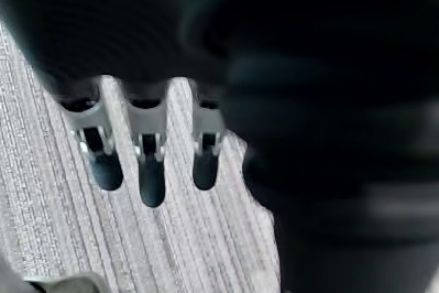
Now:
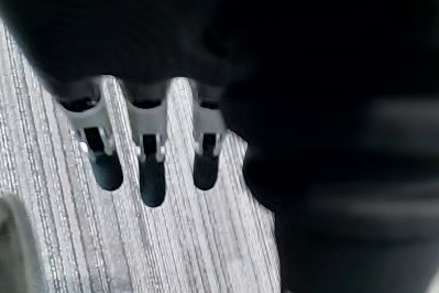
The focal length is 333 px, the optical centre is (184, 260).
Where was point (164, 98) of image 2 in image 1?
on the gripper
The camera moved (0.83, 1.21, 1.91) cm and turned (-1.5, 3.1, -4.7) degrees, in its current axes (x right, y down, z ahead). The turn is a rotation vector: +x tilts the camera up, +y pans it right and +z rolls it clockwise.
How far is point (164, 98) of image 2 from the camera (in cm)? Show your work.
Match in image 1: it moves with the camera, so can't triangulate
Depth by eye: about 13.8 cm
